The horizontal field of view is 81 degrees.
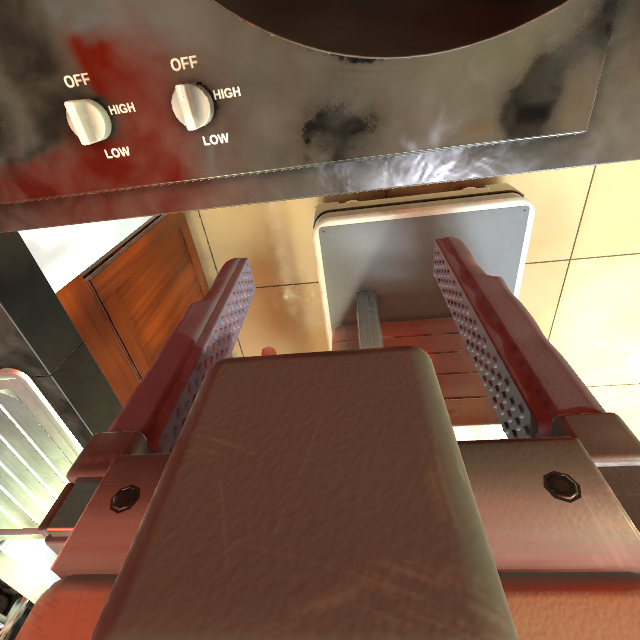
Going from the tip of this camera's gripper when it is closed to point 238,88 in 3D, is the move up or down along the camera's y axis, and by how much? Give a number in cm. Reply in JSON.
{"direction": "up", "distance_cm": 16.4}

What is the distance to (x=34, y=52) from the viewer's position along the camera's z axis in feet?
0.973

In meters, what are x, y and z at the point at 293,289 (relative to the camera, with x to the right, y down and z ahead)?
(-0.094, -0.108, 1.316)

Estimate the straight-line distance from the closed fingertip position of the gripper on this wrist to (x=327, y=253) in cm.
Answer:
84.2

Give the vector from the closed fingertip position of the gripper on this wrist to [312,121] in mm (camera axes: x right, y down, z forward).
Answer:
(-16, -144, 148)

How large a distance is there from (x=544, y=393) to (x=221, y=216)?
3.958 ft

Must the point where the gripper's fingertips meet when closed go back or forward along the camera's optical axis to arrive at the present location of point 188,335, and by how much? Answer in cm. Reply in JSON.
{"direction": "back", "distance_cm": 5.0}

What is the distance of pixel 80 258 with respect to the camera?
2.144 feet

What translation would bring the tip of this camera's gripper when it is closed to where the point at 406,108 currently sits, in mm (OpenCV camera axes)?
(62, -150, 140)

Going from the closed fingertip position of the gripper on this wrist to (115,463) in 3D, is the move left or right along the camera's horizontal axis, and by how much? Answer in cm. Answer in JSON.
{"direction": "left", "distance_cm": 4.6}

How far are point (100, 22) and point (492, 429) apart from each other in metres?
0.848

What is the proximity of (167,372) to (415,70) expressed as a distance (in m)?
0.306

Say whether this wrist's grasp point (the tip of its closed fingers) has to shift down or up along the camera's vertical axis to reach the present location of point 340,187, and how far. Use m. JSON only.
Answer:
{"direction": "up", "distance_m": 0.102}

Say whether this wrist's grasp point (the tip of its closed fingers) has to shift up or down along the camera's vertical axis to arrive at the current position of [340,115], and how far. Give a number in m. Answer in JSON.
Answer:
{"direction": "up", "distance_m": 0.147}

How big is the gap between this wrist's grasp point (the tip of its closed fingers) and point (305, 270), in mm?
1117

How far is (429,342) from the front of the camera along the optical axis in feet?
3.292

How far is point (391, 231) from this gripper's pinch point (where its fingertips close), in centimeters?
83.0

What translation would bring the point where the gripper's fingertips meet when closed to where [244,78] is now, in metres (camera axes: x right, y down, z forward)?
(-0.070, -0.170, 0.133)

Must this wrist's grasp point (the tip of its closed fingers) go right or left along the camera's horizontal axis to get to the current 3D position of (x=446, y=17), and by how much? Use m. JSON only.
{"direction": "right", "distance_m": 0.053}

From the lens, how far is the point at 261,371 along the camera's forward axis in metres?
0.049
